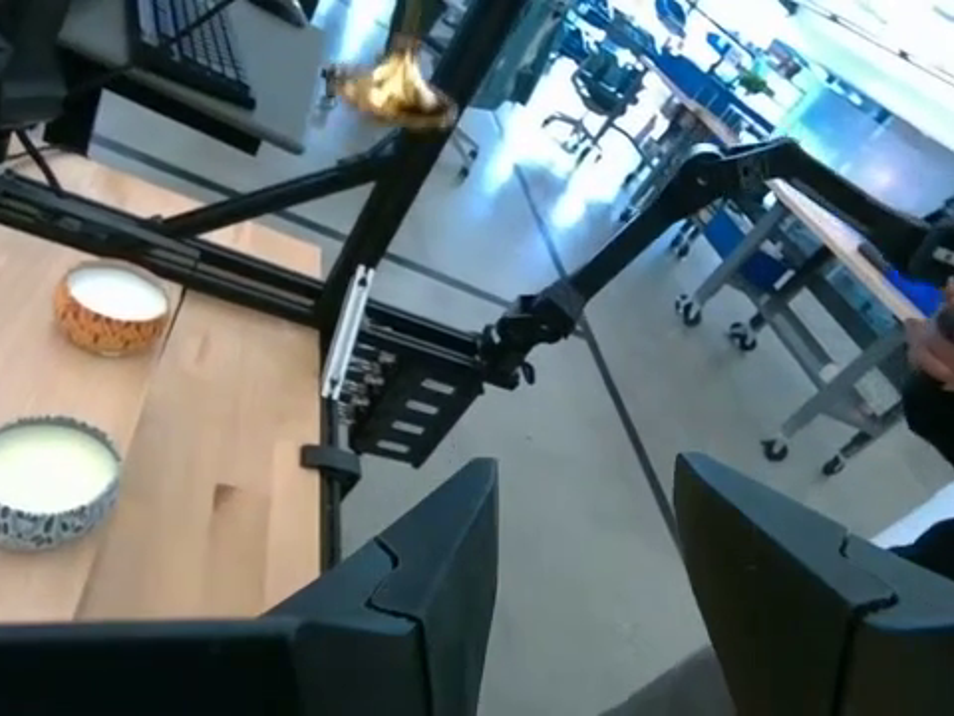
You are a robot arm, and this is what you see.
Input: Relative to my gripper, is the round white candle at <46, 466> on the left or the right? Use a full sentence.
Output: In this image, the round white candle at <46, 466> sits on the gripper's left.
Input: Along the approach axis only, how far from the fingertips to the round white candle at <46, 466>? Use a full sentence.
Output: In the gripper's forward direction, the gap from the tips to the round white candle at <46, 466> measures 7 in.
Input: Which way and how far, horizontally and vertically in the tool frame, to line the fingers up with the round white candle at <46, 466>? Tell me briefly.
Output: Shift 9 in left and 4 in down.
